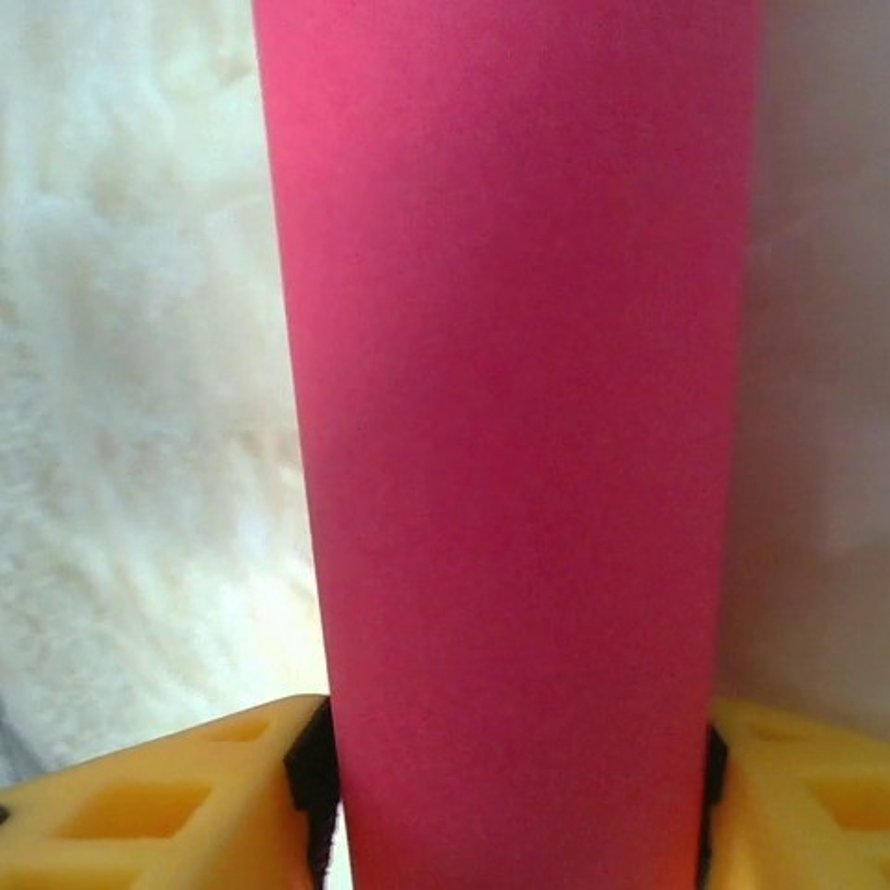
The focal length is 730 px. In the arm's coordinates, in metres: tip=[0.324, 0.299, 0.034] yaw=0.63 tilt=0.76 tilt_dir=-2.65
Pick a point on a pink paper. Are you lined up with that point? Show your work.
Pink paper: at (510, 177)
Spot straight below the gripper: (509, 728)
Offset right in the image ≈ 0.009 m
Offset up in the image ≈ 0.067 m
Image right, in the arm's axes = (cos(yaw), sin(yaw)) = (cos(0.63), sin(0.63)) = (0.808, 0.589)
Image up, in the arm's axes = (-sin(yaw), cos(yaw)) = (-0.589, 0.808)
Move = offset right · image right + offset up · image up = 0.009 · (0.808, 0.589) + 0.067 · (-0.589, 0.808) = (-0.032, 0.059) m
Goal = tip + move = (0.324, 0.299) + (-0.032, 0.059) = (0.292, 0.358) m
Distance to move = √((-0.032)² + 0.059²) = 0.067 m
Lined up (within 0.02 m)? 0.067 ≥ 0.02, so no
